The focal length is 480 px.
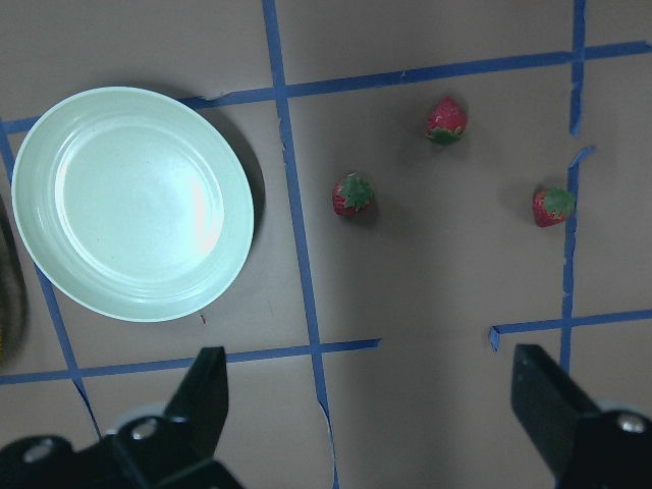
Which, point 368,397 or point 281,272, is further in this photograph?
point 368,397

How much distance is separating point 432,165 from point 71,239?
0.315 meters

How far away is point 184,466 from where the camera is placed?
8.1 cm

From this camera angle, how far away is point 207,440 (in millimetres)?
122

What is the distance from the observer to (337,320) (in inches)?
17.56

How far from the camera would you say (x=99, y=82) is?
1.244ft

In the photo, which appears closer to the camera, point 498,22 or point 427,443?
point 498,22

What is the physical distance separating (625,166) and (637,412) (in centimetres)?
25.4

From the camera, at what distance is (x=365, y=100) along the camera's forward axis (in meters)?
0.385

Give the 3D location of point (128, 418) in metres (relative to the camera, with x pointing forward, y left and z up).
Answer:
(0.479, 0.207, -0.177)

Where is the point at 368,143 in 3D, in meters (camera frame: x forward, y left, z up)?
(0.395, -0.028, 0.082)

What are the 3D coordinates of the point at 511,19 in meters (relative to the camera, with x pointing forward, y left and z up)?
(0.366, -0.137, 0.172)

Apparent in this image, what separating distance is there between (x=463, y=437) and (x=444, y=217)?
0.236 metres

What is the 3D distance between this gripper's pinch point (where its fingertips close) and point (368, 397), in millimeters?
335

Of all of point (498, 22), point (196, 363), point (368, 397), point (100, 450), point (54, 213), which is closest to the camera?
point (100, 450)

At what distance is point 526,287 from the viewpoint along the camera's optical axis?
0.436 metres

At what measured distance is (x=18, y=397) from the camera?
1.550ft

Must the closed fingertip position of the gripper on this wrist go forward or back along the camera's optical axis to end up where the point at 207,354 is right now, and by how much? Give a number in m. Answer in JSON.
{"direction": "back", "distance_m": 0.023}

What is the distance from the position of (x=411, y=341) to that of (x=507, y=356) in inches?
3.75

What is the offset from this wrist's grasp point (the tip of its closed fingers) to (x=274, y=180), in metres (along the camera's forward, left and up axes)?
(0.245, 0.062, 0.091)

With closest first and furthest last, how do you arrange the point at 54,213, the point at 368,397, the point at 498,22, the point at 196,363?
the point at 196,363, the point at 498,22, the point at 54,213, the point at 368,397

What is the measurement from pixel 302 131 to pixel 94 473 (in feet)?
1.076

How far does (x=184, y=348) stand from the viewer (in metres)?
0.455

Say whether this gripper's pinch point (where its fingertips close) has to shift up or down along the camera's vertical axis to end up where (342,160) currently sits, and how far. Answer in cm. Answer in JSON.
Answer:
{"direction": "up", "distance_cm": 10.7}

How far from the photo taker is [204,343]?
0.453m

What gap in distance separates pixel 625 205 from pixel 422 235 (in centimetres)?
17.7

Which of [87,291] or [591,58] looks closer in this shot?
[591,58]
